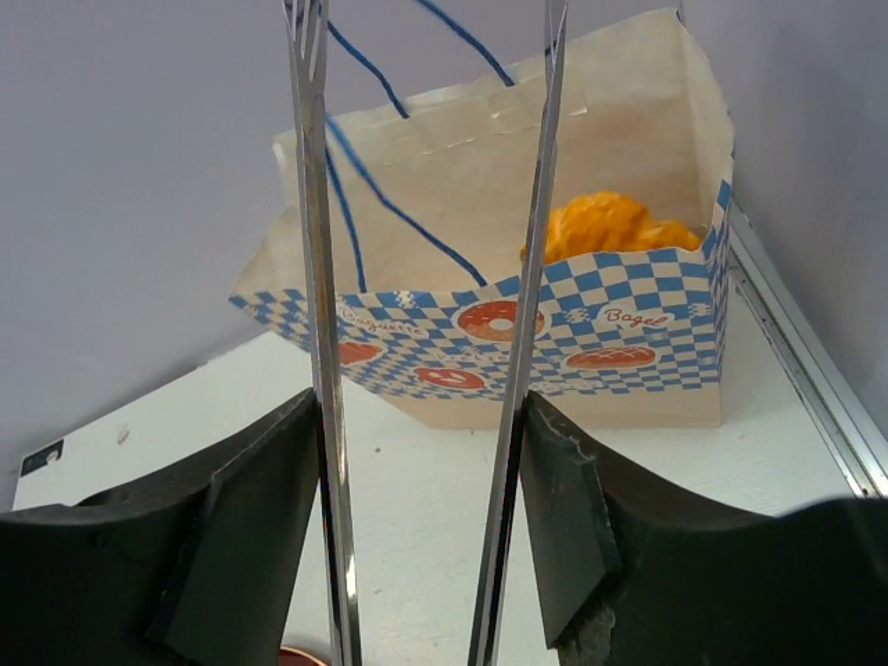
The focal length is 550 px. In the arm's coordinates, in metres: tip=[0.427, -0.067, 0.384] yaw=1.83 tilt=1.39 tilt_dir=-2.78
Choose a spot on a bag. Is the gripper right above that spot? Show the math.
Bag: pixel (555, 319)
Going straight down, the gripper lands at: (649, 546)
Gap right in the picture ~ 0.007 m, ignoring height (the point only appears left of the landing spot because of the viewpoint)
Gap up in the picture ~ 0.085 m
Picture right, in the arm's axes = (cos(yaw), sin(yaw)) = (cos(1.83), sin(1.83)) = (-0.256, 0.967)
Picture up, in the arm's axes = (-sin(yaw), cos(yaw)) = (-0.967, -0.256)
Move = gap right * picture right + gap up * picture up = 0.007 * (-0.256, 0.967) + 0.085 * (-0.967, -0.256) = (-0.084, -0.015) m
New position = tip + move = (0.427, -0.067) + (-0.084, -0.015) = (0.343, -0.082) m
Length of the move = sqrt((-0.084)**2 + (-0.015)**2) = 0.085 m
Lined up (within 0.02 m)? 0.085 >= 0.02, so no
